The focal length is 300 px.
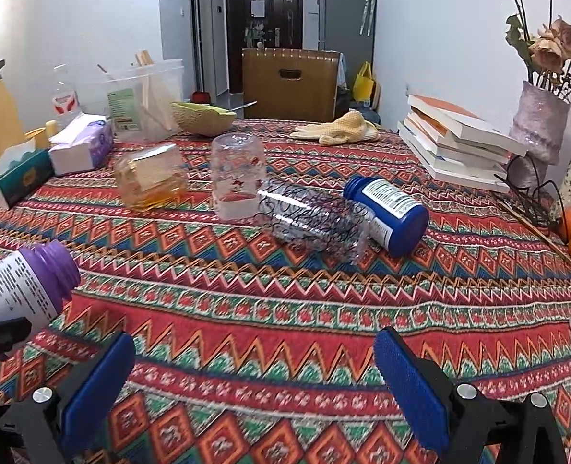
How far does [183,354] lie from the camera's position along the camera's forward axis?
208mm

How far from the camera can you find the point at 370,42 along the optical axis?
2.445 m

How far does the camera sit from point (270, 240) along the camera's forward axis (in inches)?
12.86

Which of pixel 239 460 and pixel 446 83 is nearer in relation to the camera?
pixel 239 460

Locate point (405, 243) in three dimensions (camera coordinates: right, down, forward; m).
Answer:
(0.129, 0.012, 0.298)

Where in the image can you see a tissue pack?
(81, 148)

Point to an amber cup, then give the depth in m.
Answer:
[150,176], 0.332 m

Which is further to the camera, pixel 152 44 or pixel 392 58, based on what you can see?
pixel 152 44

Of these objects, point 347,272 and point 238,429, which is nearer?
point 238,429

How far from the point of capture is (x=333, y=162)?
1.653ft

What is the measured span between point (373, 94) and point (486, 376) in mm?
2713

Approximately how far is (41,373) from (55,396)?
19.4 centimetres

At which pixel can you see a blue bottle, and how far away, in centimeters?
(388, 208), 28.9 centimeters

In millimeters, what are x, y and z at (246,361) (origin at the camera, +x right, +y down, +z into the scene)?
(-28, 98, 209)

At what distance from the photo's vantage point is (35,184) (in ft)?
1.360

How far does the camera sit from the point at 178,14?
231.3cm

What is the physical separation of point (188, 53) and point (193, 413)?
3537 mm

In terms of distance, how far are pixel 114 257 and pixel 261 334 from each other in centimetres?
18.9

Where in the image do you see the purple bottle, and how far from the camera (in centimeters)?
[17,288], 13.2 centimeters

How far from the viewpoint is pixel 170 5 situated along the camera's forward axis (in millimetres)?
2112

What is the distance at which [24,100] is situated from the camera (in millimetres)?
2209
